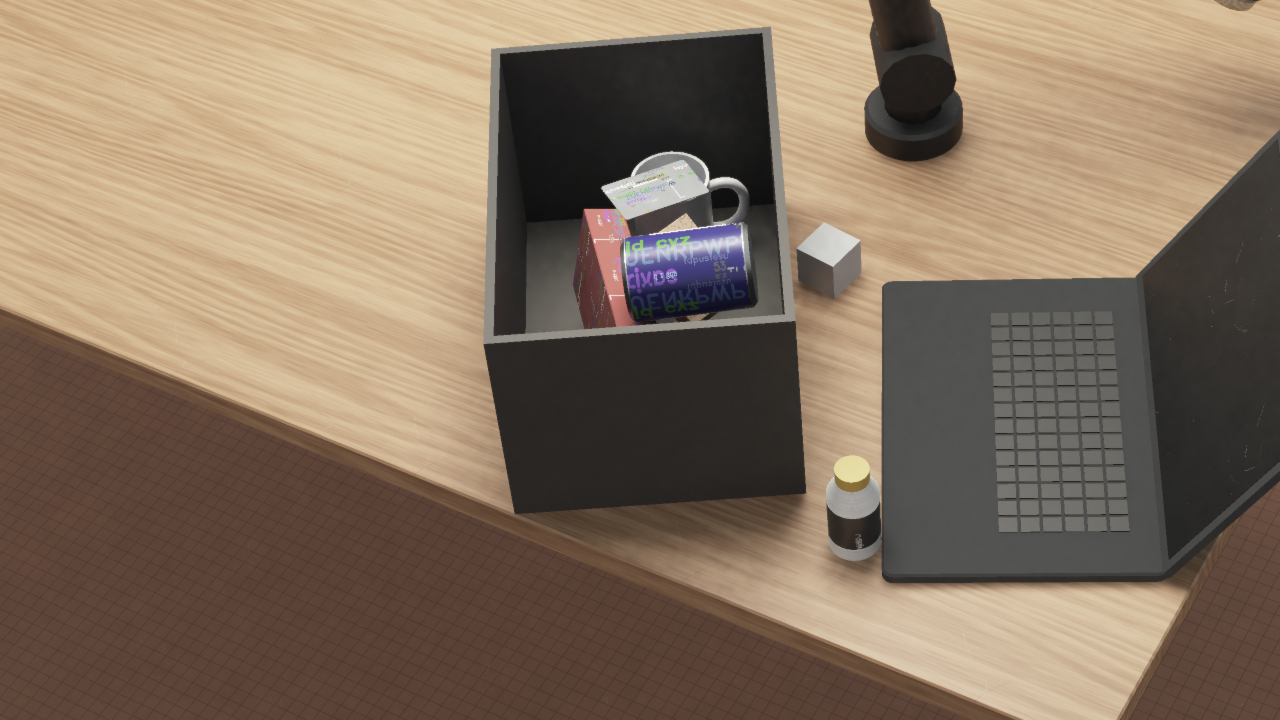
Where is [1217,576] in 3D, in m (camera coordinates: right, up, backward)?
(0.734, -0.275, -3.460)

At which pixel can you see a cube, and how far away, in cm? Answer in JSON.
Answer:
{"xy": [829, 260], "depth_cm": 254.7}

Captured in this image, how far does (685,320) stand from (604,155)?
0.28 m

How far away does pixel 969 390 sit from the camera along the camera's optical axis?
8.078 ft

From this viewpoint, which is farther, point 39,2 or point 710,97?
point 39,2

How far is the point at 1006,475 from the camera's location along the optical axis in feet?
7.83

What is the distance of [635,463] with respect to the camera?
2.38 meters

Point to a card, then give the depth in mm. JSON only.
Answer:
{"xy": [654, 189], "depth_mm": 2506}

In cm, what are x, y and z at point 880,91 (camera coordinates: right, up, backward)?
(24.0, 26.8, -271.7)

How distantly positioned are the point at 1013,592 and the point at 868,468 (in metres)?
0.17

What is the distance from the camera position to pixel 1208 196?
262.5cm

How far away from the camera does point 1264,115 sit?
269.6 centimetres

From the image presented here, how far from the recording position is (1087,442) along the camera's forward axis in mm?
2406

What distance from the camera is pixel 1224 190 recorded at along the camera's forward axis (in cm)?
245.0

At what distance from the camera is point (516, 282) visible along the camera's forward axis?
251.5 cm

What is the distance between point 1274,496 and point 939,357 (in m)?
1.20

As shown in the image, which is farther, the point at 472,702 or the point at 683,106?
the point at 472,702

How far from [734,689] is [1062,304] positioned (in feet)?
3.38

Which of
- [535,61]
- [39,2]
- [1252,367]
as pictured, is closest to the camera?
[1252,367]
